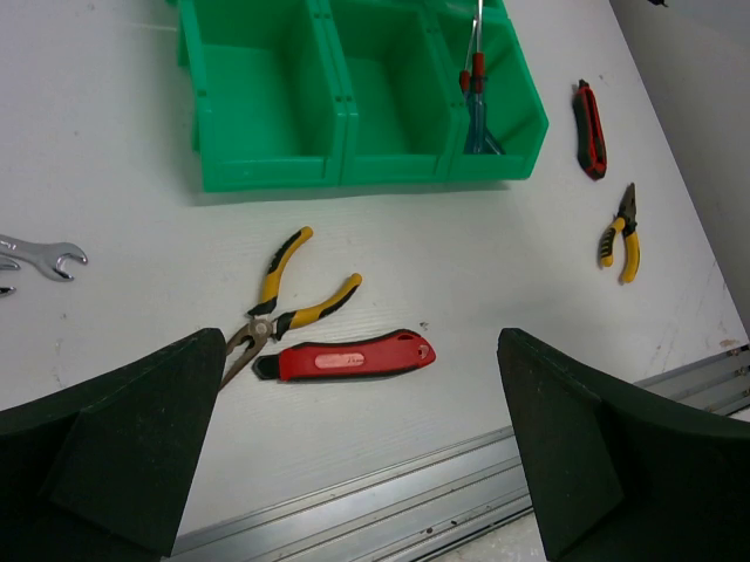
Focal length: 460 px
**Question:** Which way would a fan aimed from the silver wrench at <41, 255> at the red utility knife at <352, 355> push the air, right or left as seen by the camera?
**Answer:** right

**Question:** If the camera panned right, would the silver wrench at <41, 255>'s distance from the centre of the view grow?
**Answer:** yes

